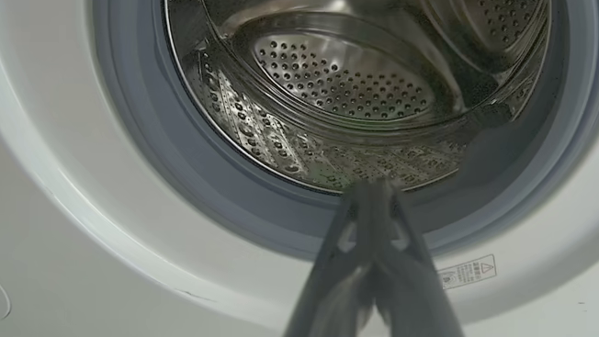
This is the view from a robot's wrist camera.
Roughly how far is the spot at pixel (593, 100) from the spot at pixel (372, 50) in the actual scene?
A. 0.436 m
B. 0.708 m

A. 0.436 m

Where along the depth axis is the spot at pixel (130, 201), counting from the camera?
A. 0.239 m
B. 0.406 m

B. 0.406 m

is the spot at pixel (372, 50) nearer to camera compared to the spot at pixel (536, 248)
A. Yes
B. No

B. No

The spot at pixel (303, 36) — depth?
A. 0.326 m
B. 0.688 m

B. 0.688 m

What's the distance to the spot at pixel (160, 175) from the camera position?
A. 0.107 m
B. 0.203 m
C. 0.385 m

C. 0.385 m

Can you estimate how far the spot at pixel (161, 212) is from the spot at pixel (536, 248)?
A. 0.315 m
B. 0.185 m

A. 0.315 m

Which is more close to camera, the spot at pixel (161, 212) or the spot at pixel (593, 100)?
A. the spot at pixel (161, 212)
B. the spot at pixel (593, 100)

B. the spot at pixel (593, 100)

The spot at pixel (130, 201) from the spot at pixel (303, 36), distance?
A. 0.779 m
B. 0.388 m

B. 0.388 m

